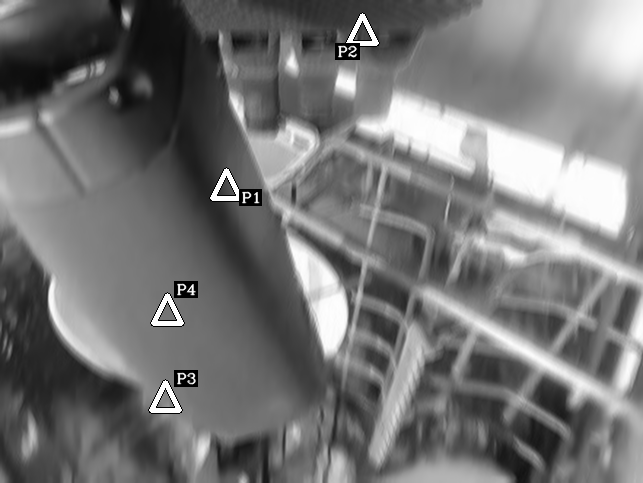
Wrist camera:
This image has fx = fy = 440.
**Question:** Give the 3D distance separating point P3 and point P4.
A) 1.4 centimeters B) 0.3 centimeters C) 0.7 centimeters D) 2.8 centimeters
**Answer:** D)

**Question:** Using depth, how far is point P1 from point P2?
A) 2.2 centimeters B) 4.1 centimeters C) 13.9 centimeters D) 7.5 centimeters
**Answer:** B)

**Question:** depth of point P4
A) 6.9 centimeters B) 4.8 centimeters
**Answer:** A)

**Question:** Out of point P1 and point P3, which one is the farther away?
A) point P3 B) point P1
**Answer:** A)

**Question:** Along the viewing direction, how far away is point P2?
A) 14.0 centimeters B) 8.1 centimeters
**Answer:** B)

